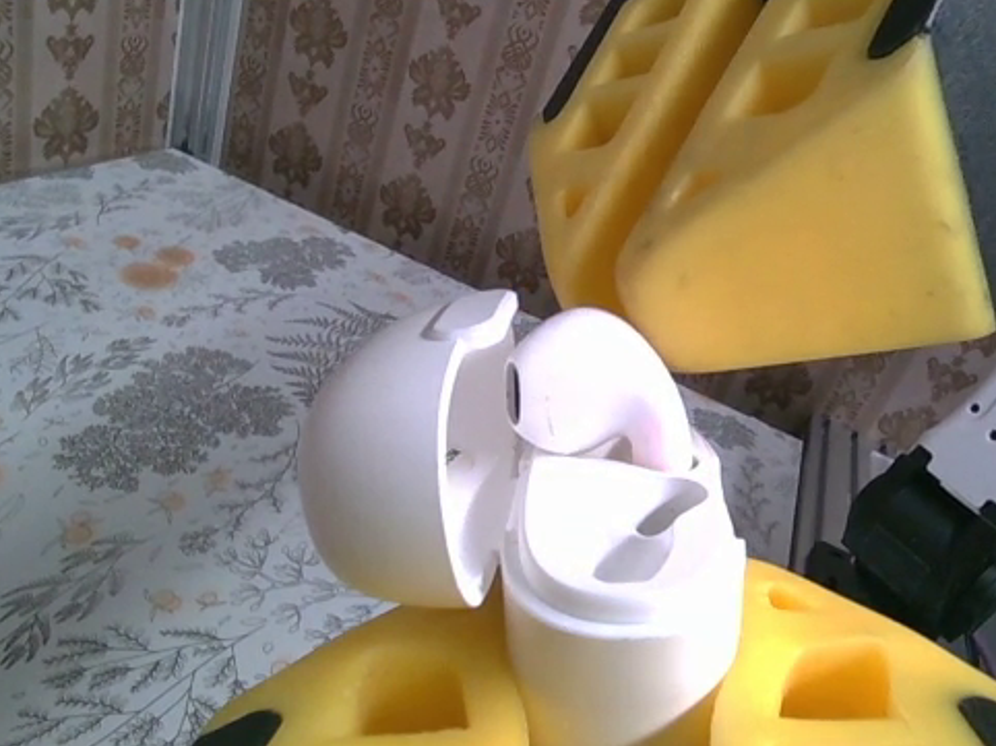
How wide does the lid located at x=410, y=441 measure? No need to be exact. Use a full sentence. The width across the lid located at x=410, y=441 works out to 20mm.
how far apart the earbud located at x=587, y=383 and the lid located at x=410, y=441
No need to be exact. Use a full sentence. A straight line from the earbud located at x=587, y=383 to the lid located at x=410, y=441 would be 26mm long.
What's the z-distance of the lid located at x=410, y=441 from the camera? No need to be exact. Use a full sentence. The lid located at x=410, y=441 has a depth from the camera of 59mm.
